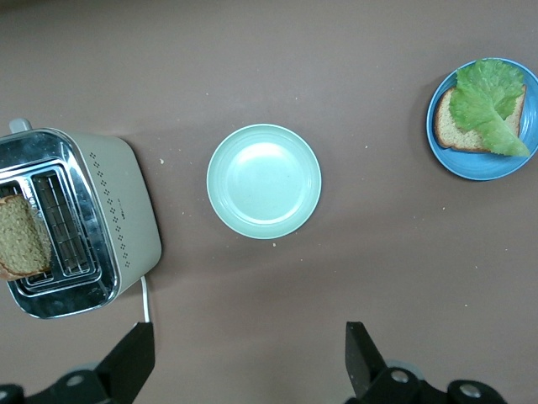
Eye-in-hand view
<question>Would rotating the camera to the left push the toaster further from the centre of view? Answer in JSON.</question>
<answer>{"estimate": "no"}</answer>
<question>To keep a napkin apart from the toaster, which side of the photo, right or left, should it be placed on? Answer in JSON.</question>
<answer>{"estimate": "right"}</answer>
